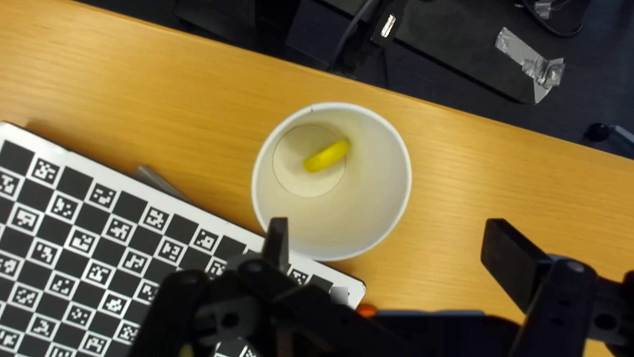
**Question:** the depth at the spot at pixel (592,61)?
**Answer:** approximately 141 cm

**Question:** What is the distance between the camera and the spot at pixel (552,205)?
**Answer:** approximately 34 cm

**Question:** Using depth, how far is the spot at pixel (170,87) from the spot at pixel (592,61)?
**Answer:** approximately 167 cm

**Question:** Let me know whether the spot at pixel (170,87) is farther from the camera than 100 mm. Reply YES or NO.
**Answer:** YES

